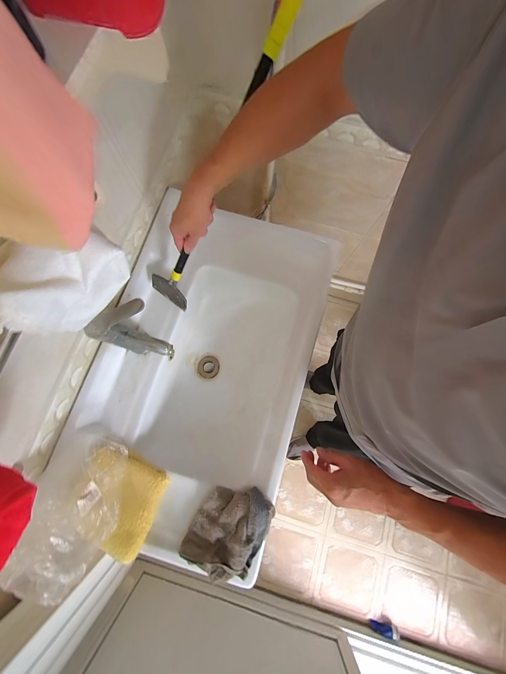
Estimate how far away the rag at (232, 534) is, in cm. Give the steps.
Edges: (256, 487), (209, 578)
True size ~ 20.6 cm
Size in the image = sqrt((256 - 209)**2 + (578 - 487)**2) = 102 px
Focal length ~ 250 px
Distance = focal length * true size / size in the image = 250 * 20.6 / 102 = 50.5 cm
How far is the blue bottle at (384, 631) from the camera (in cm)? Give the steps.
Edges: (369, 626), (398, 632)
True size ~ 13.8 cm
Size in the image = sqrt((398 - 369)**2 + (632 - 626)**2) = 30 px
Distance = focal length * true size / size in the image = 250 * 13.8 / 30 = 115.0 cm
